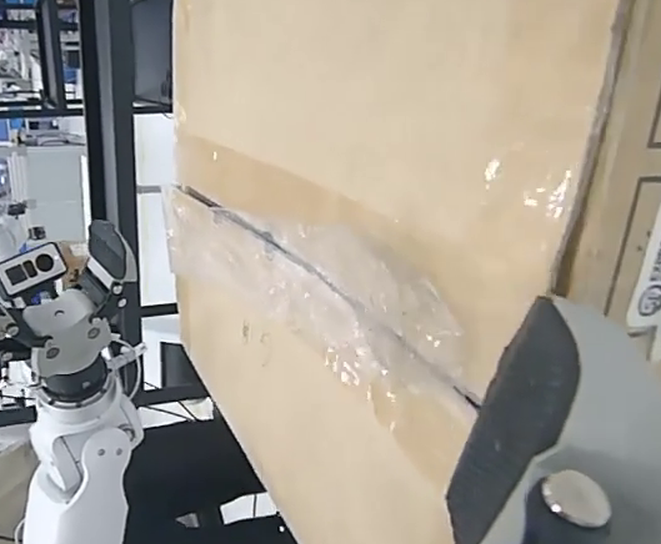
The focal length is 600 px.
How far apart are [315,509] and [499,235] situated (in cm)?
15.5

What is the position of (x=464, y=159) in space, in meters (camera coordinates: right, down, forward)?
(0.029, -0.024, 0.143)

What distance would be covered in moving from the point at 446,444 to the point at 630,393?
0.072 meters

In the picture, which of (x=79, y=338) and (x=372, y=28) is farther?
(x=79, y=338)

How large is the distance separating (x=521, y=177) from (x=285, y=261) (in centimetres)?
13.3

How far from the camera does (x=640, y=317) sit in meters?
0.134

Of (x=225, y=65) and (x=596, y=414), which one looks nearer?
(x=596, y=414)

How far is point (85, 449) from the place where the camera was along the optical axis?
54.3 centimetres

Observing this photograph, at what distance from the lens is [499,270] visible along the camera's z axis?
0.435ft

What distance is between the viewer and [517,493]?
8.2 centimetres

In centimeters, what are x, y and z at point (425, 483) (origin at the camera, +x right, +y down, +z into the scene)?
(2.4, 5.7, 16.3)

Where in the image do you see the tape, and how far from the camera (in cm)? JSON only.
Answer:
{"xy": [340, 272], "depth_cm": 20.2}

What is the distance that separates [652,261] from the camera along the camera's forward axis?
0.425 ft

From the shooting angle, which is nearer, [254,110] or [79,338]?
[254,110]

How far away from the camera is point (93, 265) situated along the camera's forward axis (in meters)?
0.484

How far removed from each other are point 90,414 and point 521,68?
0.514 m

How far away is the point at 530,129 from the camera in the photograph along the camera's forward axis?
4.99 inches

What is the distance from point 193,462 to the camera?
102.3 cm
